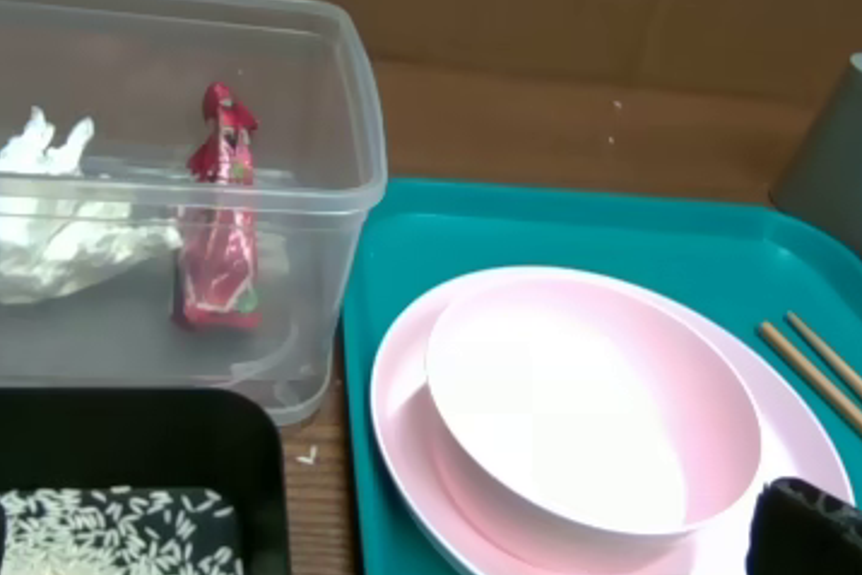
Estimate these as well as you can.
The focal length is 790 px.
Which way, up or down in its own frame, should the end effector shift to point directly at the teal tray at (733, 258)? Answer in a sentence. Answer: Go down.
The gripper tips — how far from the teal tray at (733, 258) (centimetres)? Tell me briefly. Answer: About 41.0 cm straight-line.
